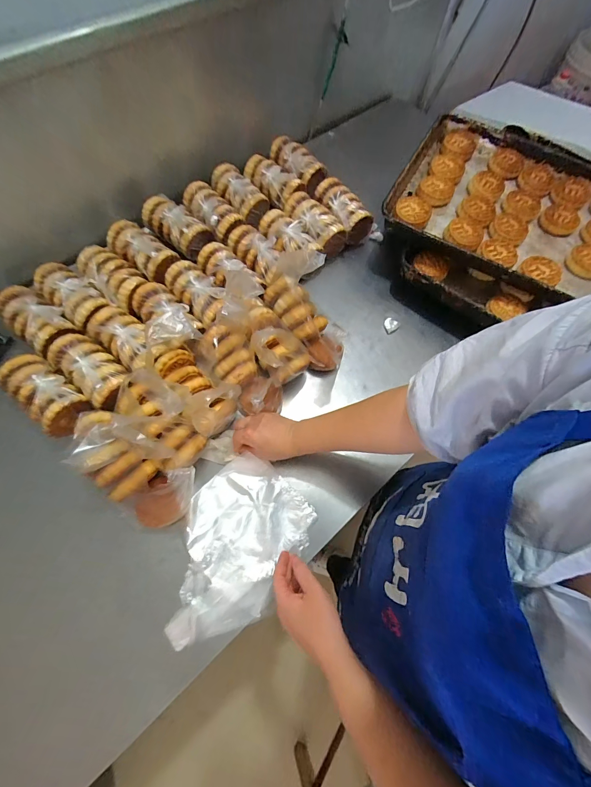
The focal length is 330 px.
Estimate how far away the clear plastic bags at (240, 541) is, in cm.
52.2
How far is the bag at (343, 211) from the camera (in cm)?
75.7
